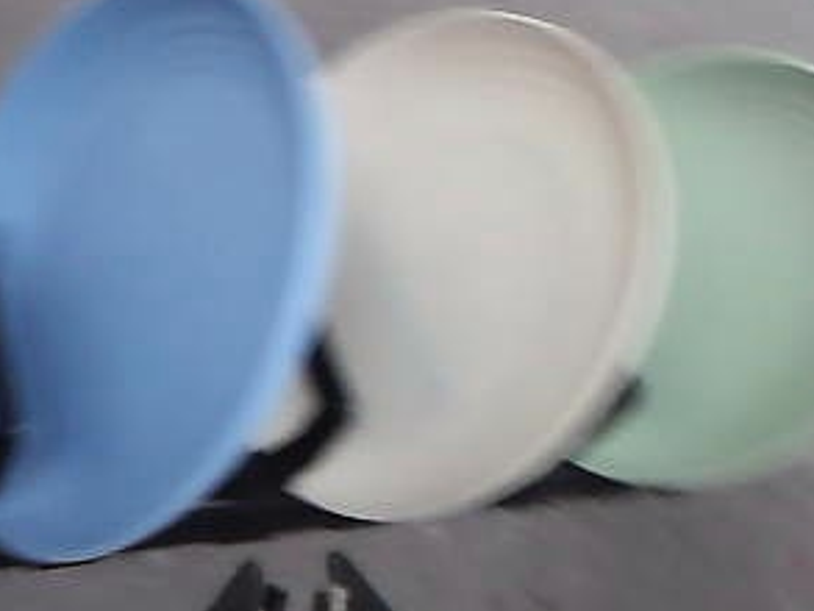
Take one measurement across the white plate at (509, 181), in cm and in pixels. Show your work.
Real span: about 18.9 cm
Edges: (469, 507), (512, 15)
Apparent span = sqrt((512 - 469)^2 + (507 - 15)^2) = 494 px
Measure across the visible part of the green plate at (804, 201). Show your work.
Real span: about 18.8 cm
Edges: (736, 479), (802, 62)
Apparent span = sqrt((802 - 736)^2 + (479 - 62)^2) = 422 px
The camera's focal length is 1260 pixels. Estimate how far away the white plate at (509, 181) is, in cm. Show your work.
Distance from the camera = focal length * real span / apparent span = 1260 * 18.9 / 494 = 48.2 cm
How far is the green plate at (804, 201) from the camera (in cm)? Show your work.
Distance from the camera = focal length * real span / apparent span = 1260 * 18.8 / 422 = 56.1 cm
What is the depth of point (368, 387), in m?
0.51
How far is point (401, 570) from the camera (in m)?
0.52
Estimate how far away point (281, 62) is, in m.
0.39
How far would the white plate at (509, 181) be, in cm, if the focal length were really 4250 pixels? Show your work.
Distance from the camera = focal length * real span / apparent span = 4250 * 18.9 / 494 = 162.6 cm
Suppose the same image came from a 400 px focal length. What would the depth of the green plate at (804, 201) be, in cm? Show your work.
Distance from the camera = focal length * real span / apparent span = 400 * 18.8 / 422 = 17.8 cm
